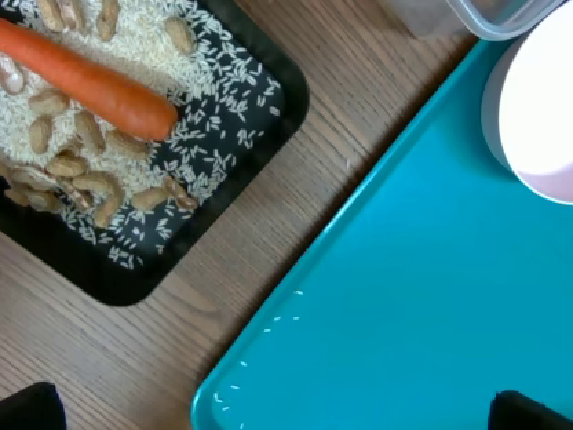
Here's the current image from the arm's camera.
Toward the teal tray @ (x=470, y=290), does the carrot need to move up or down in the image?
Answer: down
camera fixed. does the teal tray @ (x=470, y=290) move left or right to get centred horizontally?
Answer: left
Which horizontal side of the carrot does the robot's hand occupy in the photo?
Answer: right
